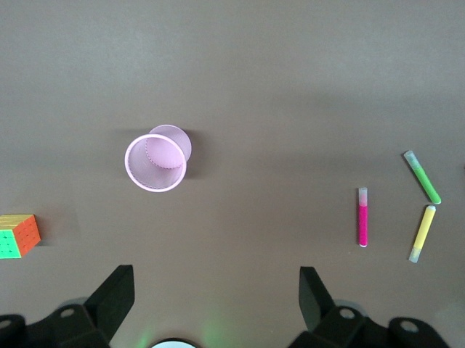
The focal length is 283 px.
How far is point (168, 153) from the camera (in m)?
0.50
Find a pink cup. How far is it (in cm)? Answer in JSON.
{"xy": [157, 161], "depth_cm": 50.8}
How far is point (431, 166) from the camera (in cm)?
53.4
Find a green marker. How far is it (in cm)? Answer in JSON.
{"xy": [423, 177], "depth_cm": 53.2}
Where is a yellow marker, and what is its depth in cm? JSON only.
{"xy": [423, 233], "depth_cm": 57.7}
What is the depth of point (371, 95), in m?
0.48
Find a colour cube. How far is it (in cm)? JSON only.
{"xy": [18, 236], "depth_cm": 50.6}
